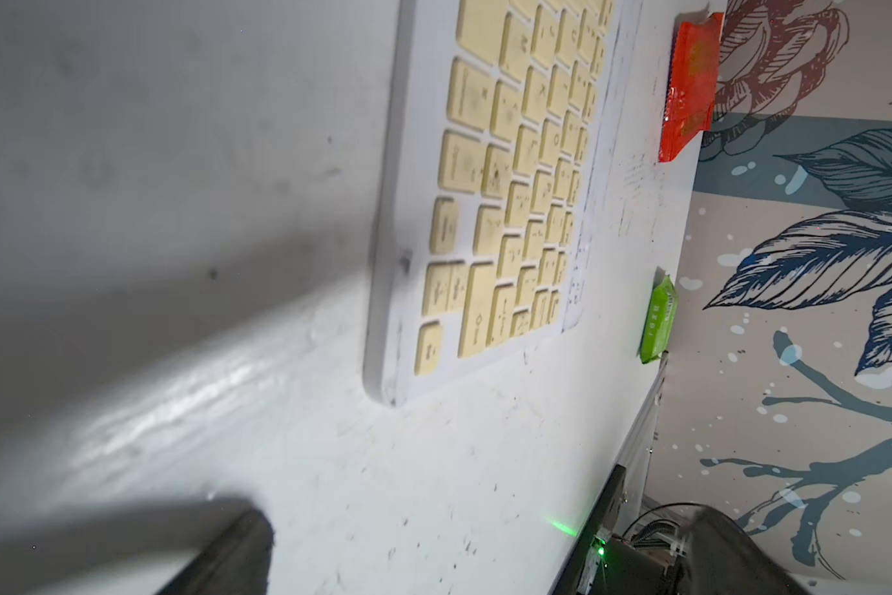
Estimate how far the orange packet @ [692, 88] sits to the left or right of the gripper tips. Right by 15.5 centimeters.
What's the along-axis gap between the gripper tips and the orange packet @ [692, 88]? Around 27.3 centimeters.
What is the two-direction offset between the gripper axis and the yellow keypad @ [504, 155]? Right by 0.9 centimeters; up by 5.8 centimeters.
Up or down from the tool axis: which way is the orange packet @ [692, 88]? Up.
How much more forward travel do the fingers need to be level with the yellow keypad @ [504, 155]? Around 8.1 centimeters.
